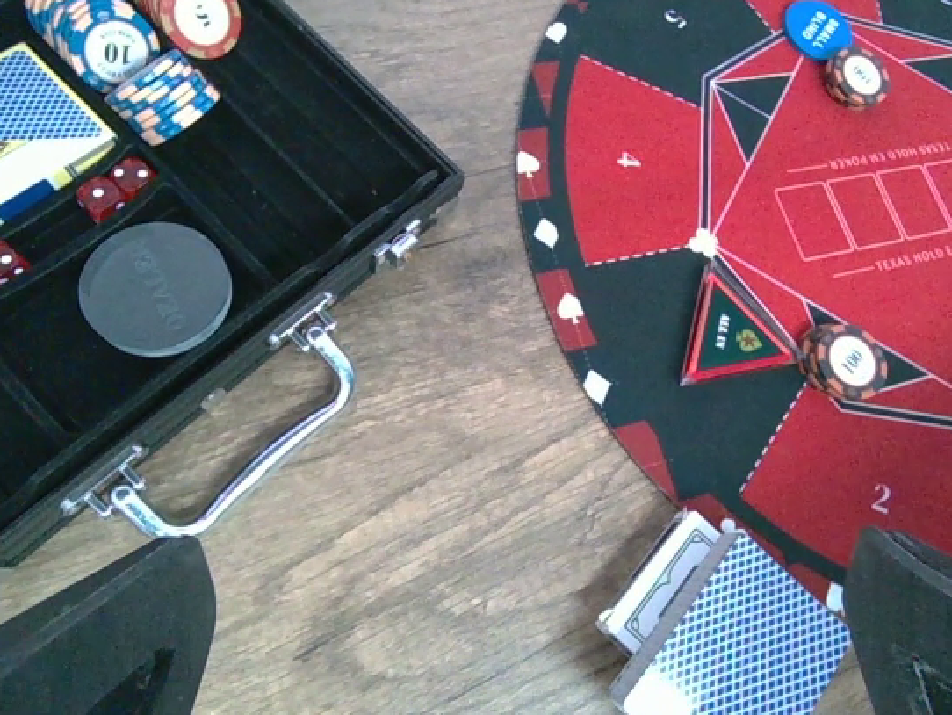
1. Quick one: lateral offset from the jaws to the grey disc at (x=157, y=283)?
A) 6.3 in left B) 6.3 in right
A
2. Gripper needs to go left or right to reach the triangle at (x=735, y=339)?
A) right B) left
A
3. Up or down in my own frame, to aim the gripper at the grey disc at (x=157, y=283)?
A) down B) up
A
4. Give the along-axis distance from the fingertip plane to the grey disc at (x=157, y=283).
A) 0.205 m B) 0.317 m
A
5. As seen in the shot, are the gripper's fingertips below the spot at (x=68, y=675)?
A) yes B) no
B
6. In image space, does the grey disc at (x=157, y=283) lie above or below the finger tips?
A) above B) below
A
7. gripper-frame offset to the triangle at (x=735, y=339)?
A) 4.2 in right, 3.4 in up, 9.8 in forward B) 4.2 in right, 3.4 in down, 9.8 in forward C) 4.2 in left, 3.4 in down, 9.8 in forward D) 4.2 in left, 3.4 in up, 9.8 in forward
B
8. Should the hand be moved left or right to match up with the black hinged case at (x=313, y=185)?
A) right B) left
B
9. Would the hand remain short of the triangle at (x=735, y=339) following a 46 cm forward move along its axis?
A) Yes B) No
B
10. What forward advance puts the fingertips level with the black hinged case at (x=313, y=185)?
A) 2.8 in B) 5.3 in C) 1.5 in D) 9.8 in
D
